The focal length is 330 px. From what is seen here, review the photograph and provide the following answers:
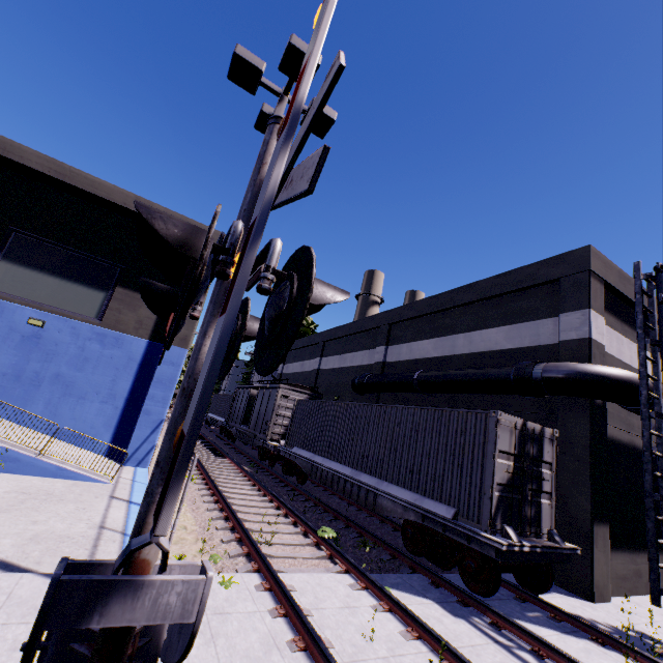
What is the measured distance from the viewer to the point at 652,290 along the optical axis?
9.34 meters

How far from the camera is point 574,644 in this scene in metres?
6.33

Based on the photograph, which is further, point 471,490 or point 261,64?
point 471,490

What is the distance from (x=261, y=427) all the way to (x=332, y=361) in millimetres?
8231

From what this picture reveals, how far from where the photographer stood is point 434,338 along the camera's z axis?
1739cm

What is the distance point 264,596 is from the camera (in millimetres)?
5676

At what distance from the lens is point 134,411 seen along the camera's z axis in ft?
45.5

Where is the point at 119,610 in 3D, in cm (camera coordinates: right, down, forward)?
(-104, 137, 163)

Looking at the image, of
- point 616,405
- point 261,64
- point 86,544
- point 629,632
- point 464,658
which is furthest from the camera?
point 616,405

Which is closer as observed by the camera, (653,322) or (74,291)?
(653,322)

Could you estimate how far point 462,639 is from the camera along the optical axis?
18.6 feet

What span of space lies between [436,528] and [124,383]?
1285 cm

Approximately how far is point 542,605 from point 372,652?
5.43 meters

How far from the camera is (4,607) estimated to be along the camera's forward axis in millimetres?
4125

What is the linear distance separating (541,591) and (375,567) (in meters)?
3.93

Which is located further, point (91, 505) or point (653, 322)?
point (653, 322)

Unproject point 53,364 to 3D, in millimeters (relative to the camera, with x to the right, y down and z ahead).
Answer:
(-10757, 1262, 12820)

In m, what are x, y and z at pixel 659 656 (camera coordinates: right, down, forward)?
(5.97, 5.91, 6.03)

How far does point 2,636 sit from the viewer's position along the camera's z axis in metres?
3.69

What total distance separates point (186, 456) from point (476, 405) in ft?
46.9

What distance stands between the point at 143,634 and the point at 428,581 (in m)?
8.00

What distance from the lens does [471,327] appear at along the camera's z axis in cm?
1547

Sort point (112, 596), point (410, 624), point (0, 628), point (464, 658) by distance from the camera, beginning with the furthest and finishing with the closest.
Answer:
1. point (410, 624)
2. point (464, 658)
3. point (0, 628)
4. point (112, 596)
